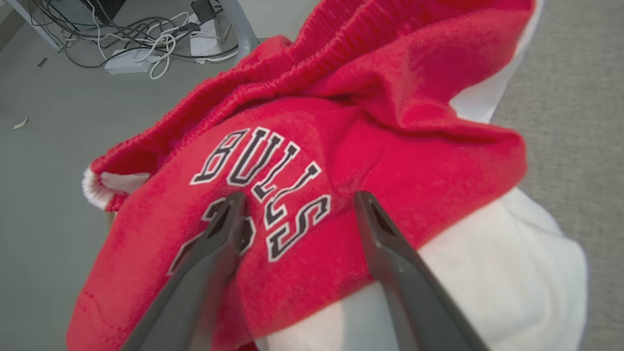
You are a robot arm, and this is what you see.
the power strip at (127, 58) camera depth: 929 millimeters
